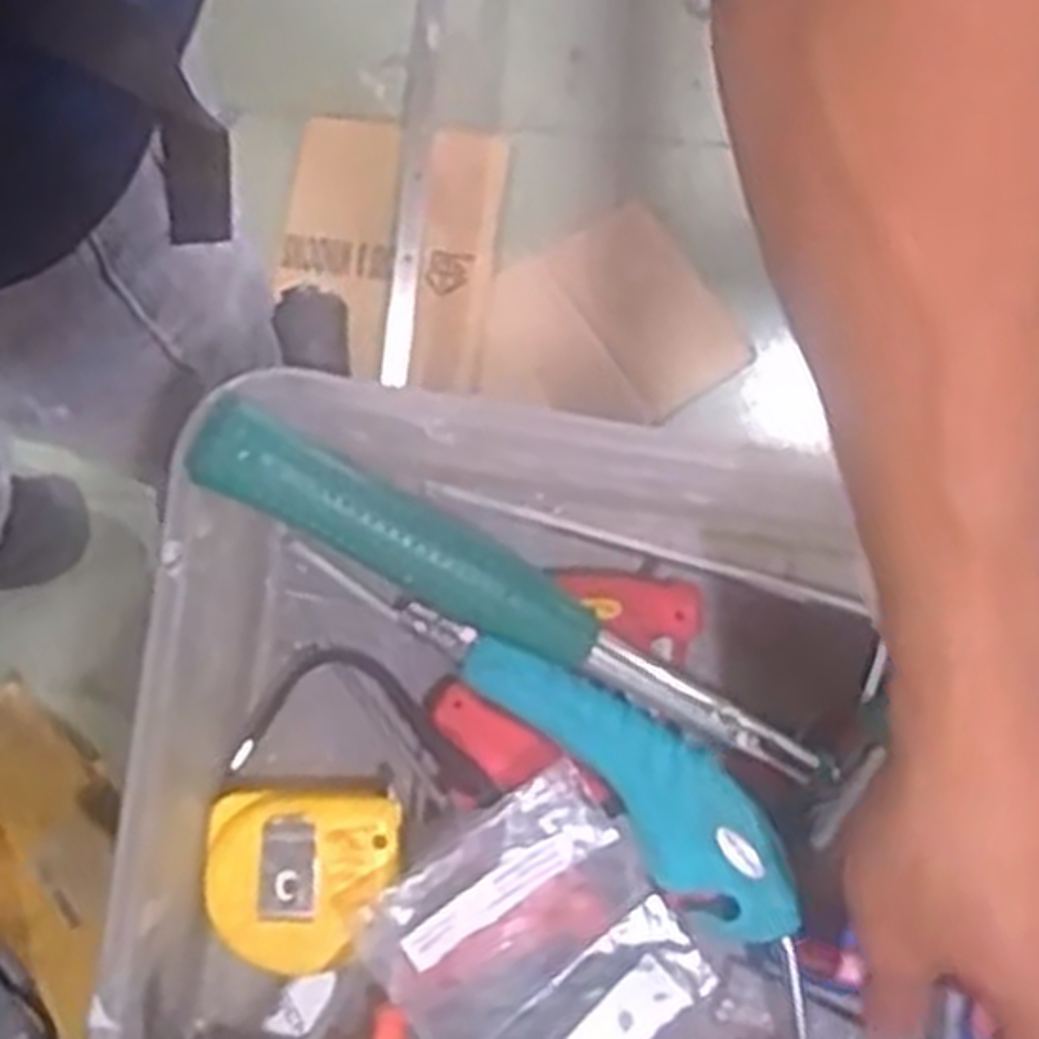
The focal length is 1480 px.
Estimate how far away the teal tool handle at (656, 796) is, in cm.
52.8
